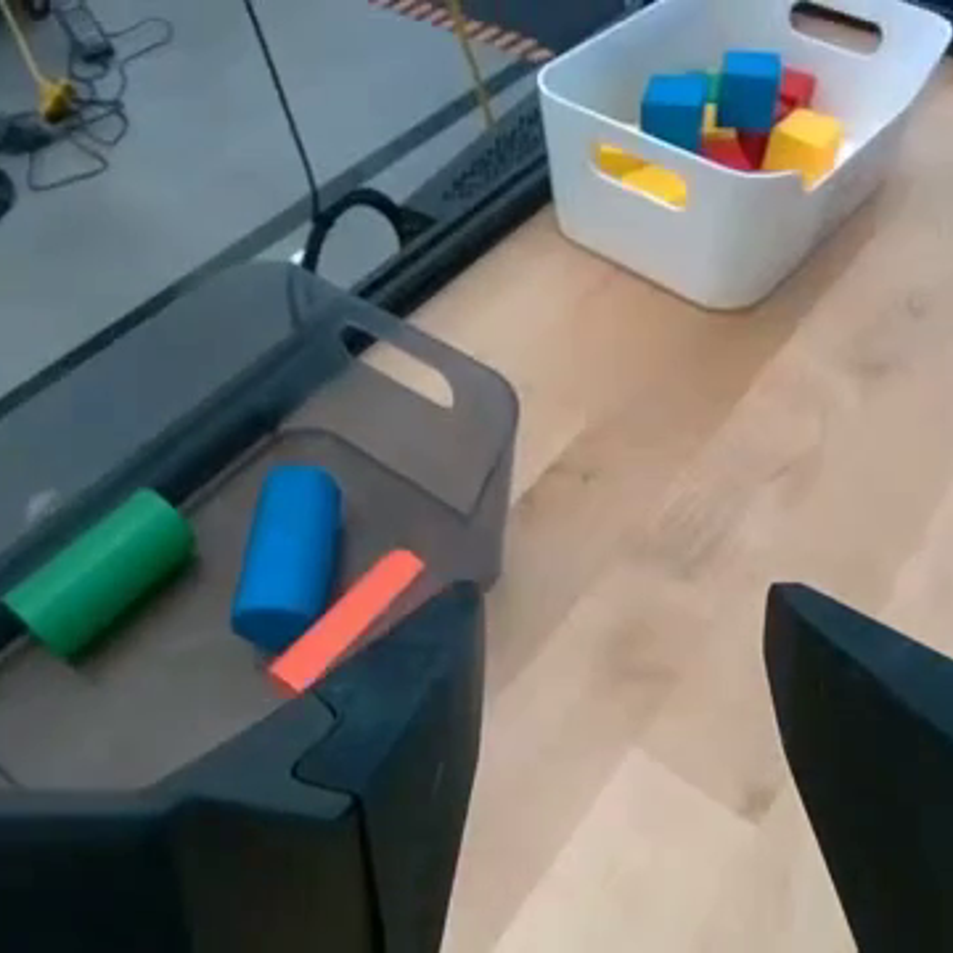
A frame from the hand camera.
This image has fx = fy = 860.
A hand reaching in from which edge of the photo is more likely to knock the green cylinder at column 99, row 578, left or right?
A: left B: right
A

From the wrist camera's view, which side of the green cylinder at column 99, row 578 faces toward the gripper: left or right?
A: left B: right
B

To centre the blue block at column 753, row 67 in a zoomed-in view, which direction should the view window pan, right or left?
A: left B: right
B

